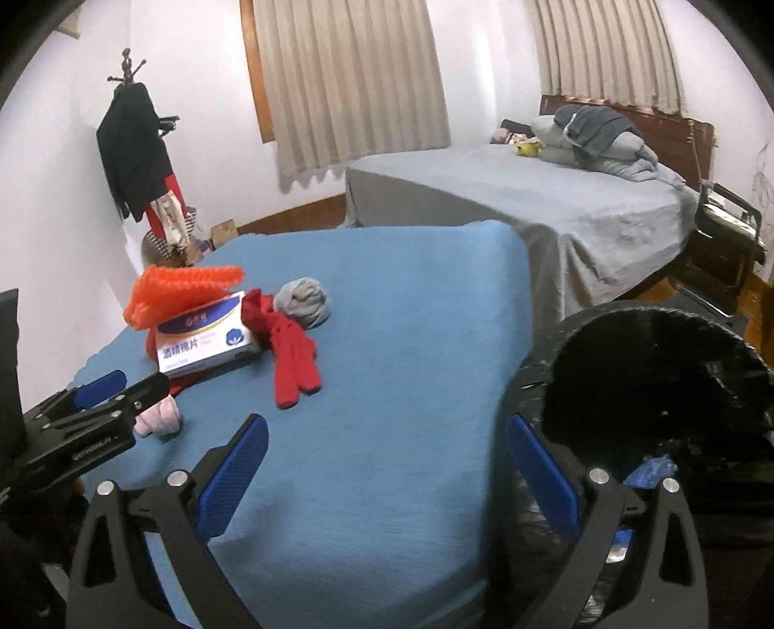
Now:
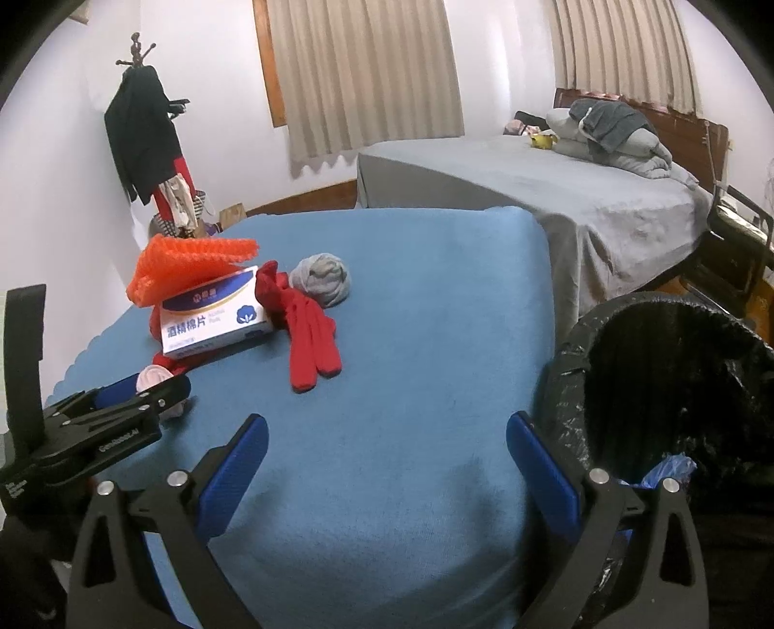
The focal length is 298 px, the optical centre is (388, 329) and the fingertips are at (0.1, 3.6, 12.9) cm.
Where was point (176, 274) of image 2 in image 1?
[169, 300]
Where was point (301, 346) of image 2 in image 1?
[284, 365]
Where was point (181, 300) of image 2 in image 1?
[175, 323]
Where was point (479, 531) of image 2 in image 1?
[450, 535]
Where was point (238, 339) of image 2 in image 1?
[228, 360]
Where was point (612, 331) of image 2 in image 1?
[581, 342]
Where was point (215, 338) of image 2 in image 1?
[207, 359]
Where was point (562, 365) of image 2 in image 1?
[522, 379]
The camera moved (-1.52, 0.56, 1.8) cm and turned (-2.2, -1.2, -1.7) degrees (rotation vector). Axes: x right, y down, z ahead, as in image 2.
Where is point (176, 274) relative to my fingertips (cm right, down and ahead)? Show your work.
In image 1: (169, 300)
Lens distortion: too large to triangulate
Depth ≈ 18.1 cm
Right of the camera ≈ -16.0 cm
Down from the camera ≈ -4.2 cm
From the fingertips = (right, down, depth) − fingertips = (-16.0, -4.2, 18.1) − (0.1, 3.6, 12.9) = (-16.1, -7.8, 5.2) cm
Would the fingertips close on that exact spot? no
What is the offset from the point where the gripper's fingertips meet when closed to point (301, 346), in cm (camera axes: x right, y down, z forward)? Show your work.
In image 1: (284, 365)
Lens distortion: too large to triangulate
Depth ≈ 21.1 cm
Right of the camera = (x − centre x) × depth ÷ focal length = (301 − 388) × 21.1 ÷ 298 = -6.2 cm
Down from the camera = (y − centre y) × depth ÷ focal length = (346 − 329) × 21.1 ÷ 298 = 1.2 cm
From the fingertips = (right, down, depth) − fingertips = (-6.2, 1.2, 21.1) − (0.1, 3.6, 12.9) = (-6.3, -2.4, 8.2) cm
Would the fingertips close on that exact spot? no
